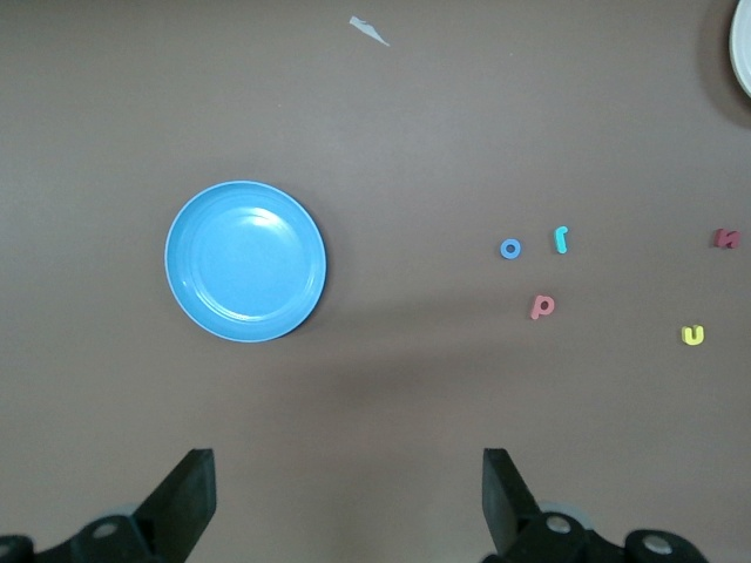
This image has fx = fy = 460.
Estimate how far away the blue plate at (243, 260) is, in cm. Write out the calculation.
Physical size ≈ 19.9 cm
Edges: (164, 261), (326, 261)
Apparent size = 326 - 164 = 162 px
Depth = focal length · physical size / apparent size = 460 · 19.9 / 162 = 56.5 cm
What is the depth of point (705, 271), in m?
0.57
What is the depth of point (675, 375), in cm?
59.2
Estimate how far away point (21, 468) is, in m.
0.62
